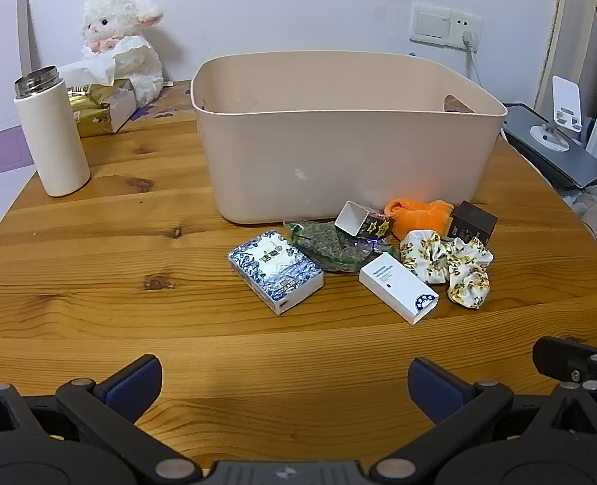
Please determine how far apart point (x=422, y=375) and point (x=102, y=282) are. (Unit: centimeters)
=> 27.9 cm
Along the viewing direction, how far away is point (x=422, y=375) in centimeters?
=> 12.6 cm
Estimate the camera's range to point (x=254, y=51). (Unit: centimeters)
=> 69.3 cm
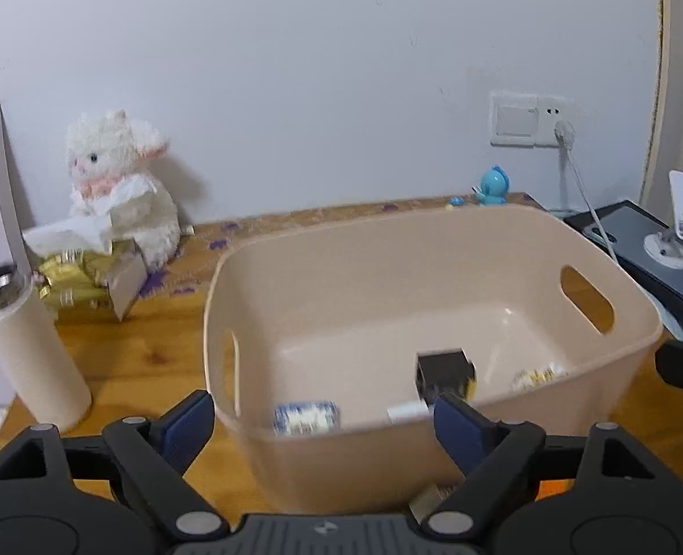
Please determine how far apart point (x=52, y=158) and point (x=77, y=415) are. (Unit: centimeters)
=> 45.8 cm
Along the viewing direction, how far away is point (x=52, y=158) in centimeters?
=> 56.4 cm
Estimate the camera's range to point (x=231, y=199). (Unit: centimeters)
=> 66.0 cm
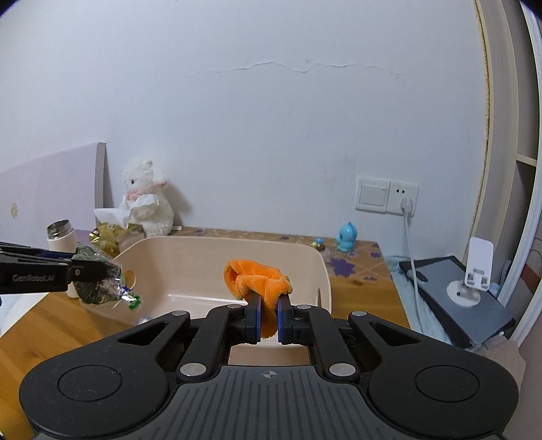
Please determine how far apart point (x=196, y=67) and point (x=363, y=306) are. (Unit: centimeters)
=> 70.7 cm
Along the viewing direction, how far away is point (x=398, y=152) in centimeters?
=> 56.8 cm
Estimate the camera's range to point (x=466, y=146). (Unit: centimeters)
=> 51.2 cm
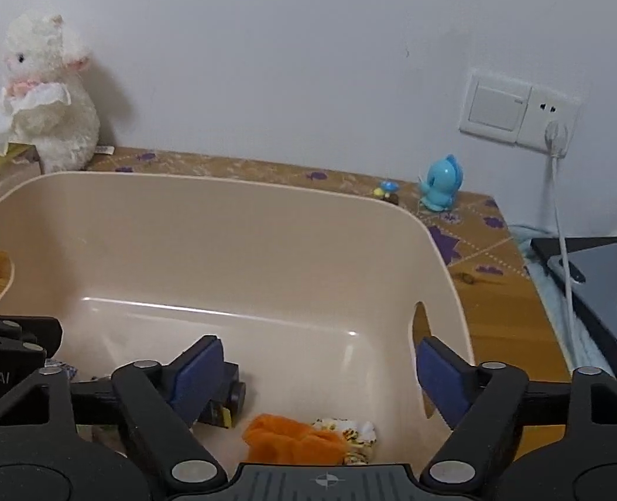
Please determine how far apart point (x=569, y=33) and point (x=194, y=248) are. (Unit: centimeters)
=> 54.4 cm
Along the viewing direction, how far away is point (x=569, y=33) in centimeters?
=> 46.2 cm
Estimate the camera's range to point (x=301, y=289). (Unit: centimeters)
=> 33.9 cm
